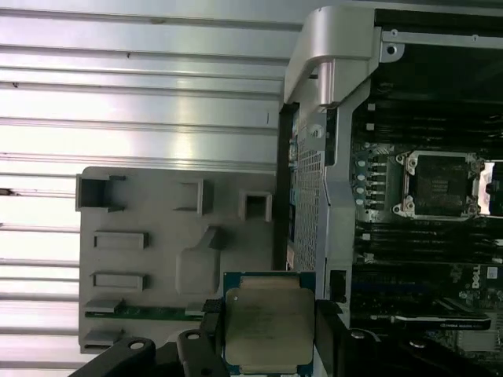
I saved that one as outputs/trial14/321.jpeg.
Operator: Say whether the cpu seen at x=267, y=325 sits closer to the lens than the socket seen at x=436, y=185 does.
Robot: Yes
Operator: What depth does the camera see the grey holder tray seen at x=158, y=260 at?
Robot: Roughly 13.7 inches
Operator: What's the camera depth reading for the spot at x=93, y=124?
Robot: Roughly 13.6 inches
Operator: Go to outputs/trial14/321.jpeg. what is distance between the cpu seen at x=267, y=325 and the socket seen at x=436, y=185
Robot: Roughly 11.3 inches
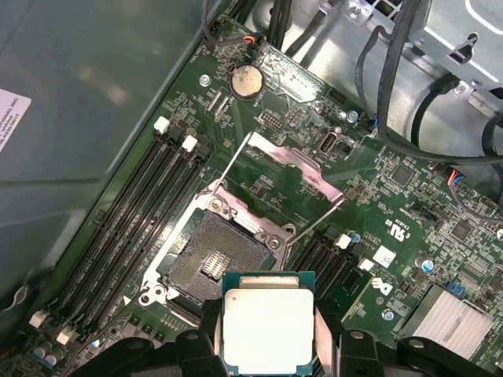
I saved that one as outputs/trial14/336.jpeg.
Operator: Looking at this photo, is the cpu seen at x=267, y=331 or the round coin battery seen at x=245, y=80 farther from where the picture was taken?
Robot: The round coin battery
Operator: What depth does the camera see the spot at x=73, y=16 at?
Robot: Roughly 4.0 inches
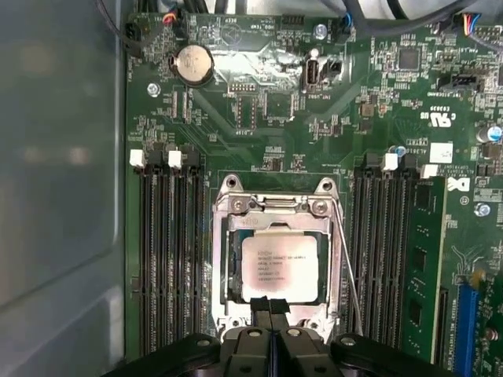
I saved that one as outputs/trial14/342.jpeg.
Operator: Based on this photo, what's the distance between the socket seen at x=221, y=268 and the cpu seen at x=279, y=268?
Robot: Roughly 1.3 inches
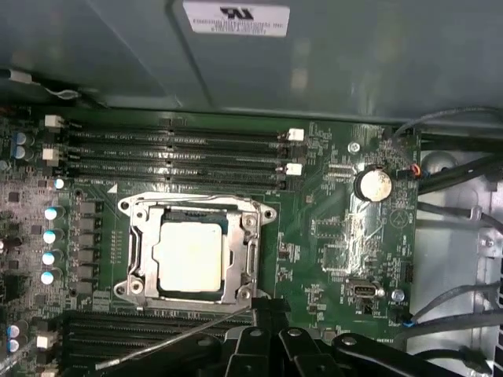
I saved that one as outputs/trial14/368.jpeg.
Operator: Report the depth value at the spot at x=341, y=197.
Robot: Roughly 8.0 inches
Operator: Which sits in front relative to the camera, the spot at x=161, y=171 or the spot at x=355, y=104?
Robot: The spot at x=355, y=104
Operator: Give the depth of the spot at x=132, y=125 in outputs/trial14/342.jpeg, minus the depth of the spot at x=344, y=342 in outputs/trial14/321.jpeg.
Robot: 3.0 inches
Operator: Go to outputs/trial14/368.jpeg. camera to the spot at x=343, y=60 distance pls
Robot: Roughly 4.6 inches
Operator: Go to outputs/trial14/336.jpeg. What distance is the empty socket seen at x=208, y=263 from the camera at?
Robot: Roughly 8.4 inches
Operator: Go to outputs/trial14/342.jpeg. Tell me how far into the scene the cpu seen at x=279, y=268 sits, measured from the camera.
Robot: Roughly 7.0 inches
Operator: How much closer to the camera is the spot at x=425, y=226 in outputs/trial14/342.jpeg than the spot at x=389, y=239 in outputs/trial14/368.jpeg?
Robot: 1.6 inches
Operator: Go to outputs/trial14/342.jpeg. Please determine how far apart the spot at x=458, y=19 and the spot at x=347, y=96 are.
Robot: Roughly 2.7 inches
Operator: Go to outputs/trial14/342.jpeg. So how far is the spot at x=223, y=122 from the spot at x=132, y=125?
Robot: Roughly 2.1 inches
